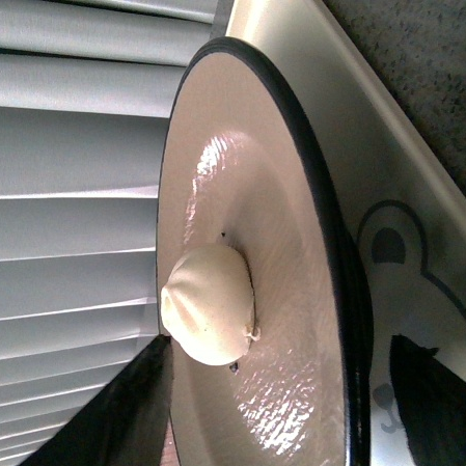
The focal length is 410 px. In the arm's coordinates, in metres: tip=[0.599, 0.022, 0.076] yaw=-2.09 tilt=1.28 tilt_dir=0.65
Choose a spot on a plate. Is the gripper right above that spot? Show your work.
Plate: pixel (276, 426)
Spot straight below the gripper: (271, 346)
Offset right in the picture: about -0.054 m
Offset up in the picture: about -0.057 m
Picture right, in the arm's axes = (cos(yaw), sin(yaw)) = (cos(-2.09), sin(-2.09)) = (-0.496, -0.868)
Picture up, in the arm's axes = (-sin(yaw), cos(yaw)) = (0.868, -0.496)
Move = offset right * picture right + offset up * picture up = -0.054 * (-0.496, -0.868) + (-0.057) * (0.868, -0.496) = (-0.023, 0.075) m
Goal = tip + move = (0.599, 0.022) + (-0.023, 0.075) = (0.576, 0.097) m
Length of the move = sqrt((-0.023)^2 + 0.075^2) = 0.078 m
Lined up (within 0.02 m)? 0.078 >= 0.02, so no
